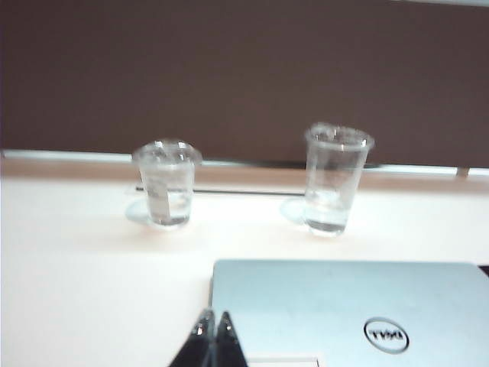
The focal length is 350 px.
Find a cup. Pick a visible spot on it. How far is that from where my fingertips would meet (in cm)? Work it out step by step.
Where the fingertips would meet: at (217, 323), depth ~ 9.5 cm
Cup: at (338, 149), depth ~ 45.3 cm
Forward = object depth - fingertip depth = 45.3 - 9.5 = 35.8 cm
Right of the fingertips ~ 12.4 cm
Down from the fingertips ~ -8.4 cm
Straight-line distance = sqrt(forward**2 + right**2 + down**2) = sqrt(35.8**2 + 12.4**2 + (-8.4)**2) = 38.8 cm
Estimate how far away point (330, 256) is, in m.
0.47
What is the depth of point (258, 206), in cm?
59.1
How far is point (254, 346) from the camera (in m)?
0.30
